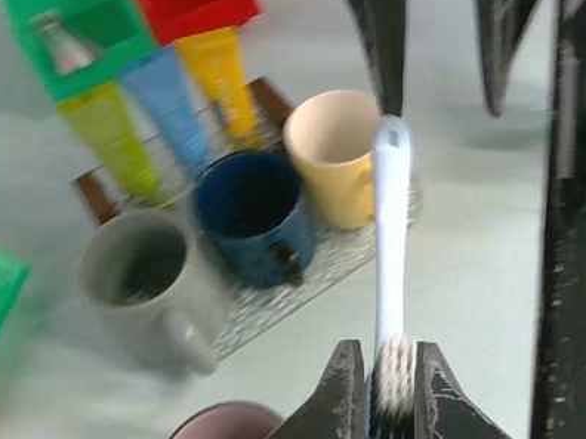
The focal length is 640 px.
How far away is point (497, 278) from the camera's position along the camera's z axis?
52.4cm

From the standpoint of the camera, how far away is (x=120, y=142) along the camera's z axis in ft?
1.759

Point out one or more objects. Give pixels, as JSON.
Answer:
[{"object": "toothbrush", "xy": [391, 237]}]

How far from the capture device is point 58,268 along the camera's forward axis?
0.637 m

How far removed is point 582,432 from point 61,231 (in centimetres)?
51.2

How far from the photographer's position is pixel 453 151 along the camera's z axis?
2.023ft

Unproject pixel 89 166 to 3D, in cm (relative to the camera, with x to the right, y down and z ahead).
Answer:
(-20.5, -5.3, 71.0)

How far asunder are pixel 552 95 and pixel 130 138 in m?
0.407

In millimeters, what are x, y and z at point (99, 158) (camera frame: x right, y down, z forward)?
(-149, -46, 545)

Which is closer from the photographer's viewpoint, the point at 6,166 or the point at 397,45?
the point at 397,45

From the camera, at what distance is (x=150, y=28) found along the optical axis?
733mm

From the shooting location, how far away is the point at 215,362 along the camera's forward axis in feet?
1.606

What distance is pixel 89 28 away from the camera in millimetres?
826

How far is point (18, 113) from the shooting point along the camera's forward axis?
78.4 cm

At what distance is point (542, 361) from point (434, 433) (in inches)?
17.70

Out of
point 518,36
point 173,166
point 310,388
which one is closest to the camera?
point 518,36

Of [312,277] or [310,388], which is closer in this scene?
[310,388]

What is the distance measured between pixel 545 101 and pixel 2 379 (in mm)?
566
